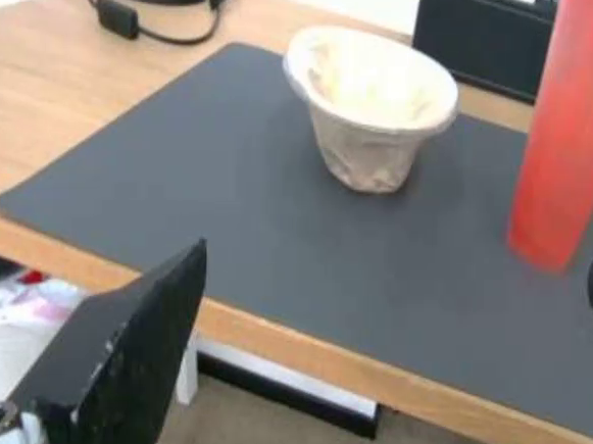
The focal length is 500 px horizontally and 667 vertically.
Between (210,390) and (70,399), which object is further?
(210,390)

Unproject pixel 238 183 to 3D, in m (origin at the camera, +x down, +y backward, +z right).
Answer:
(-0.023, -0.427, -0.047)

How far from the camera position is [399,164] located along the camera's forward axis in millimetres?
401

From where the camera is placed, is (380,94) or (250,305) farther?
(380,94)

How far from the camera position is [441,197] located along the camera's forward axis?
0.467 m

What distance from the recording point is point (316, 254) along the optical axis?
0.375 meters

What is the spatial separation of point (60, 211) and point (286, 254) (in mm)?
153

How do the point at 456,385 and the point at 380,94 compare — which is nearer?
the point at 456,385

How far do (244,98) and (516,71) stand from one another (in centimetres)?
39.8

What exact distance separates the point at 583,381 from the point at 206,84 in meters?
0.426

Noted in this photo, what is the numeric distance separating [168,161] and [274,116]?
135 millimetres

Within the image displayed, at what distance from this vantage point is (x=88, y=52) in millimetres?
561

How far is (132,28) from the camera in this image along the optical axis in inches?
23.66

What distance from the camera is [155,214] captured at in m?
0.376

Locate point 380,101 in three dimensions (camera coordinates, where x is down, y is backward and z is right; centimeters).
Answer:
(-9.1, -50.5, 8.6)

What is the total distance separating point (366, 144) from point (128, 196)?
0.181 meters

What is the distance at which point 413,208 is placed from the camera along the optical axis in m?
0.442

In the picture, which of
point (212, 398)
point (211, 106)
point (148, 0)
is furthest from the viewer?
point (212, 398)

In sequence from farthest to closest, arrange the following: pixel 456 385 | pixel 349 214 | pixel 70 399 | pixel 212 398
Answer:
1. pixel 212 398
2. pixel 349 214
3. pixel 456 385
4. pixel 70 399

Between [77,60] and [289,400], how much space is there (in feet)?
3.683

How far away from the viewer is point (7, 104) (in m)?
0.454

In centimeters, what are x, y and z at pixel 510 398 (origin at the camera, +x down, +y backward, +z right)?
(8.4, -29.7, 13.7)

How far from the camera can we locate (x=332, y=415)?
1.480m
